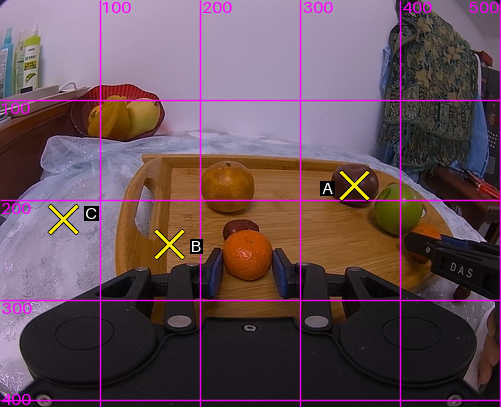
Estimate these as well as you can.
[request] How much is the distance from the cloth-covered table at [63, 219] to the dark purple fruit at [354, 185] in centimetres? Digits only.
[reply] 34.2
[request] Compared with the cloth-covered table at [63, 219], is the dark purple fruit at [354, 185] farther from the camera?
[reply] yes
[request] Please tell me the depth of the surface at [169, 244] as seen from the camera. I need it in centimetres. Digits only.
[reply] 18.4
